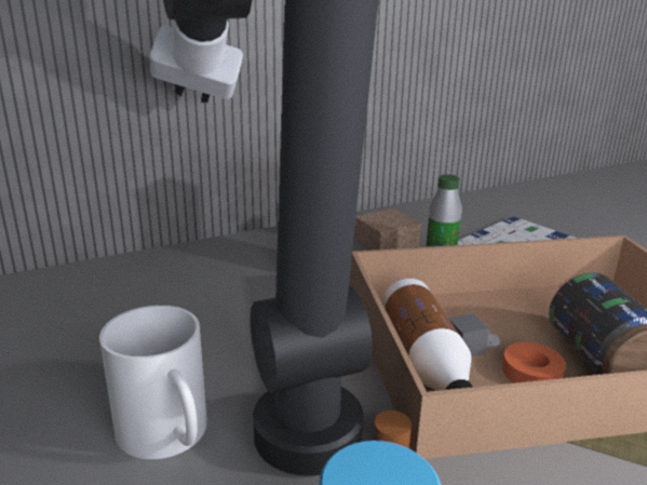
the jar at <608, 326> z-depth:
66.0 centimeters
the bottle at <444, 213> distance from viewpoint:
87.8 centimeters
the point at <129, 399> z-depth:
55.3 centimeters
foreground pick, the point at <156, 345> vs the point at <49, 21>:
The point at <156, 345>
camera range to the point at <202, 267>:
93.5 centimeters
